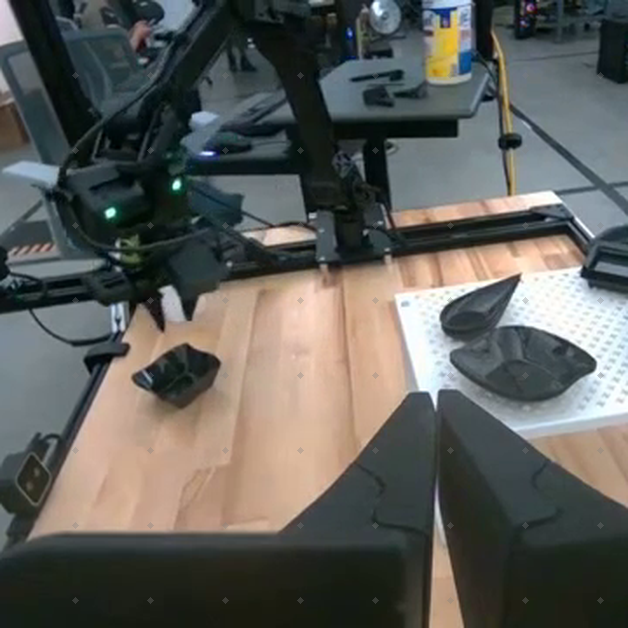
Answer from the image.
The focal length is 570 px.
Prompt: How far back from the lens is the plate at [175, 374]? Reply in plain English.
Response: The plate at [175, 374] is at a depth of 0.686 m.

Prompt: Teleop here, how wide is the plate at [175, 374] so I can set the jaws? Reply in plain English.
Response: Width-wise, the plate at [175, 374] comes in at 0.079 m.

